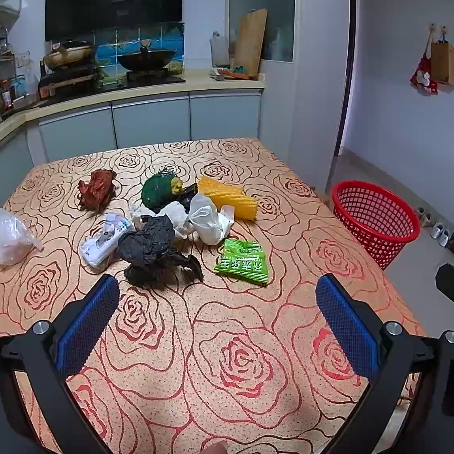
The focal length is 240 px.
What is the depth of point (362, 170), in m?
2.095
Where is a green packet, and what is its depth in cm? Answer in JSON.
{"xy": [243, 260], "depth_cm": 26.9}
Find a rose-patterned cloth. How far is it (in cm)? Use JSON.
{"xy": [193, 365], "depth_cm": 19.1}
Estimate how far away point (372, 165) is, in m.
2.036
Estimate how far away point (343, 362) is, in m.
0.183
